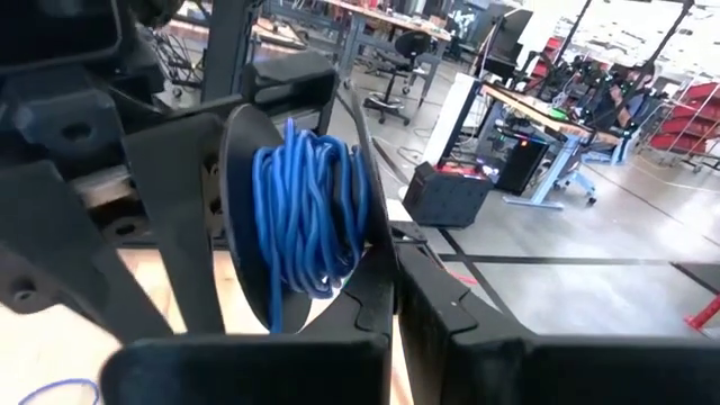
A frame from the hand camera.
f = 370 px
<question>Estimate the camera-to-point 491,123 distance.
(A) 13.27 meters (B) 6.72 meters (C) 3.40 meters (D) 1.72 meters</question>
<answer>C</answer>
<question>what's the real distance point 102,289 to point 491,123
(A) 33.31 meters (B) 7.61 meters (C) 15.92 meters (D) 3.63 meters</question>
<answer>D</answer>
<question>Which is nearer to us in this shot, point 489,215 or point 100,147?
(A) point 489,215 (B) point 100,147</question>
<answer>B</answer>
